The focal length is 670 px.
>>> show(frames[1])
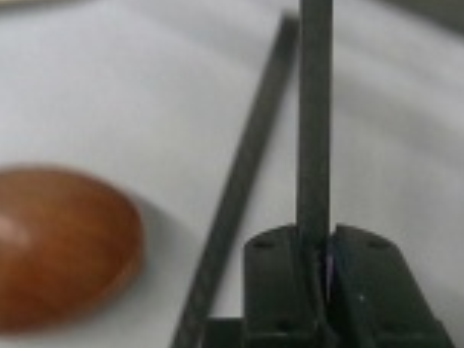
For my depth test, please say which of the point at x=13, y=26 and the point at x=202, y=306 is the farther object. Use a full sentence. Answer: Comparing the point at x=13, y=26 with the point at x=202, y=306, the object at greater depth is the point at x=13, y=26.
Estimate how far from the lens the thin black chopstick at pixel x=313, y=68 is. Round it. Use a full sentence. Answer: Seen from the camera, the thin black chopstick at pixel x=313, y=68 lies at a depth of 0.11 metres.
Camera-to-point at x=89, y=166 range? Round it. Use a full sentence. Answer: The distance from the camera to the point at x=89, y=166 is 0.17 metres.
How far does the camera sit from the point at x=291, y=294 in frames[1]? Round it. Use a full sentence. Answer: Along the camera's viewing axis, the point at x=291, y=294 in frames[1] is 0.08 metres out.
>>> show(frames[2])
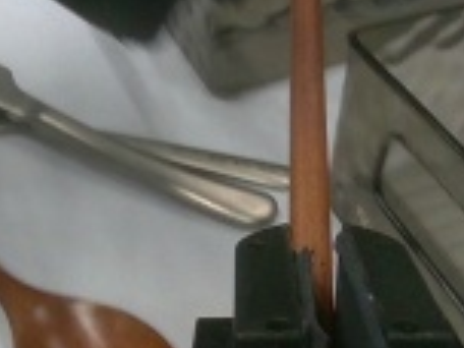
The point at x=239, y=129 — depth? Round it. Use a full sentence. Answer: From the look of it, the point at x=239, y=129 is 0.31 metres from the camera.
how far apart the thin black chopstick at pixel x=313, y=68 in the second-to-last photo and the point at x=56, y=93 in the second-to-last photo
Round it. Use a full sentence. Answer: As the crow flies, the thin black chopstick at pixel x=313, y=68 in the second-to-last photo to the point at x=56, y=93 in the second-to-last photo is 0.10 metres.
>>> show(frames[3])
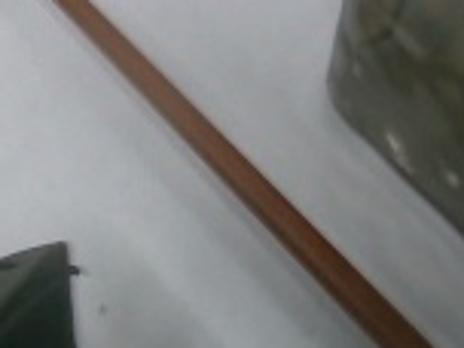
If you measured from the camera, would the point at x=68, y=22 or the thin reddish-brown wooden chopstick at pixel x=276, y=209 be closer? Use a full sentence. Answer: Comparing how far the point at x=68, y=22 and the thin reddish-brown wooden chopstick at pixel x=276, y=209 are from the camera, the nearer is the thin reddish-brown wooden chopstick at pixel x=276, y=209.
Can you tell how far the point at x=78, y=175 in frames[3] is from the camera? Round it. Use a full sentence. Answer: The z-distance from the camera to the point at x=78, y=175 in frames[3] is 0.13 metres.
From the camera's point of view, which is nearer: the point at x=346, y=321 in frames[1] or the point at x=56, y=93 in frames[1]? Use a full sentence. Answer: The point at x=346, y=321 in frames[1] and the point at x=56, y=93 in frames[1] differ in depth, and the closer of them is the point at x=346, y=321 in frames[1].
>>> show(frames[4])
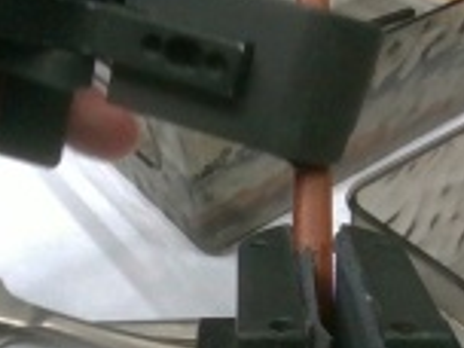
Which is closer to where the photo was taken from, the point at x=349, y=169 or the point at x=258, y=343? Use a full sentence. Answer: For the point at x=349, y=169 versus the point at x=258, y=343, closer to the camera is the point at x=258, y=343.
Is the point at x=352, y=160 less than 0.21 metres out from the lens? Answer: no
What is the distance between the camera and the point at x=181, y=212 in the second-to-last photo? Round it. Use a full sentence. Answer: The point at x=181, y=212 in the second-to-last photo sits 0.13 metres from the camera.
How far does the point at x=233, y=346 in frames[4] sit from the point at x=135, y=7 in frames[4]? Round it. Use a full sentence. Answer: The 3D distance between the point at x=135, y=7 in frames[4] and the point at x=233, y=346 in frames[4] comes to 0.06 metres.
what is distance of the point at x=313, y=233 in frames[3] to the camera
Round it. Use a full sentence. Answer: The estimated depth of the point at x=313, y=233 in frames[3] from the camera is 0.13 metres.
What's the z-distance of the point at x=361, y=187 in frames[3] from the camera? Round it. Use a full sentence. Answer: From the look of it, the point at x=361, y=187 in frames[3] is 0.13 metres from the camera.
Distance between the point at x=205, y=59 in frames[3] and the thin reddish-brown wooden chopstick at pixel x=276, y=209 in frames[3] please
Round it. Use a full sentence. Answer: Going straight from the point at x=205, y=59 in frames[3] to the thin reddish-brown wooden chopstick at pixel x=276, y=209 in frames[3] covers 0.04 metres.
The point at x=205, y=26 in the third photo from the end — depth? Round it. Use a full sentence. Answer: The photo places the point at x=205, y=26 in the third photo from the end at a depth of 0.30 metres.
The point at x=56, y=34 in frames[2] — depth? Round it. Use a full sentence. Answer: The depth at the point at x=56, y=34 in frames[2] is 0.36 metres.
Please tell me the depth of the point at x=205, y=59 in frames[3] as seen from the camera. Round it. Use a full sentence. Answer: Measured from the camera, the point at x=205, y=59 in frames[3] is 0.15 metres away.
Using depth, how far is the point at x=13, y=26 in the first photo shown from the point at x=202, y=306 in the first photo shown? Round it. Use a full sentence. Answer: The direct distance between the point at x=13, y=26 in the first photo shown and the point at x=202, y=306 in the first photo shown works out to 0.10 metres.
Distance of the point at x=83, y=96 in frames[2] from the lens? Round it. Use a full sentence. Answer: Looking through the camera, the point at x=83, y=96 in frames[2] is about 0.32 metres away.
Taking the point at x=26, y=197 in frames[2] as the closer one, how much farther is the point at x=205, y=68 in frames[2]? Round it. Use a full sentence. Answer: The distance from the camera to the point at x=205, y=68 in frames[2] minus the distance to the point at x=26, y=197 in frames[2] comes out to 0.05 metres.
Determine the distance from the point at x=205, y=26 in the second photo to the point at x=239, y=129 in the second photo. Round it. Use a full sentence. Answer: The distance of the point at x=205, y=26 in the second photo from the point at x=239, y=129 in the second photo is about 0.05 metres.
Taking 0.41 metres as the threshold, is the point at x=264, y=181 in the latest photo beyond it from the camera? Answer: no
